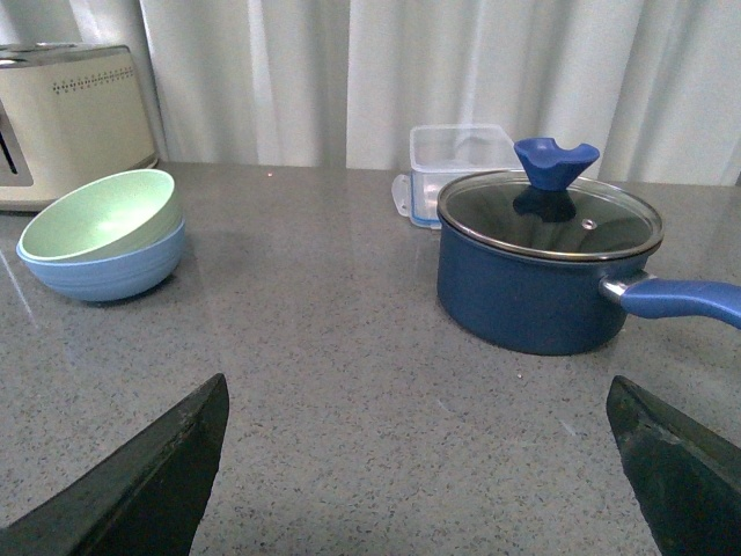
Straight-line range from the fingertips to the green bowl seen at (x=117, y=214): 441 millimeters.
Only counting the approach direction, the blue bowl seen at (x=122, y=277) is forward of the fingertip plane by 248 millimeters.
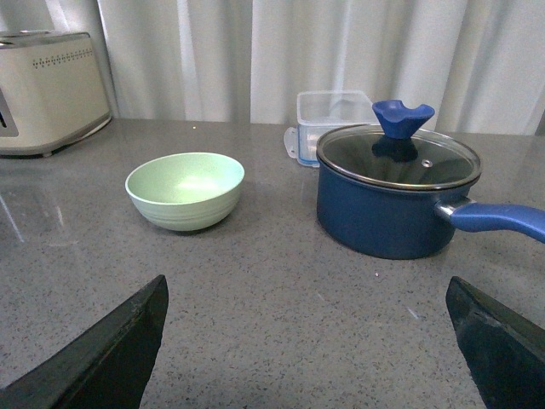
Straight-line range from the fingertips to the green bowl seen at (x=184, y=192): 364 millimeters.
